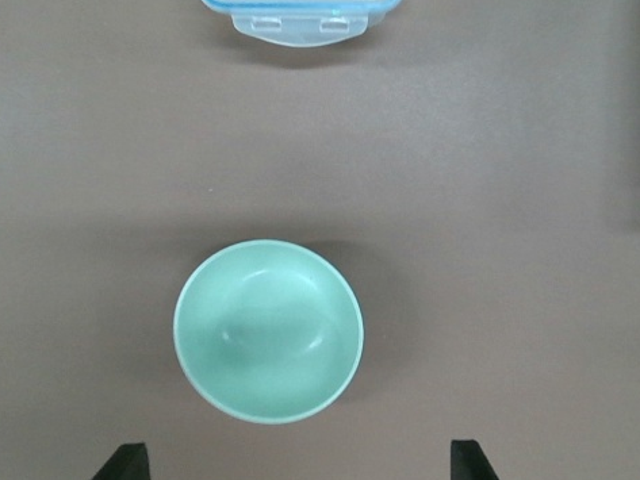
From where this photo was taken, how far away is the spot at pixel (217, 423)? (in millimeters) 435 mm, roughly.
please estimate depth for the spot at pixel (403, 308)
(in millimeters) Depth: 414 mm.
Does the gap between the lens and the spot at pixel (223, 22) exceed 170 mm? Yes
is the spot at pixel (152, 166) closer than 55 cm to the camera Yes
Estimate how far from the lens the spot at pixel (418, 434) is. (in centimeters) It's 42.6 cm away.
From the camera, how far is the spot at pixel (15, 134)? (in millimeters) Estimated at 411 mm.
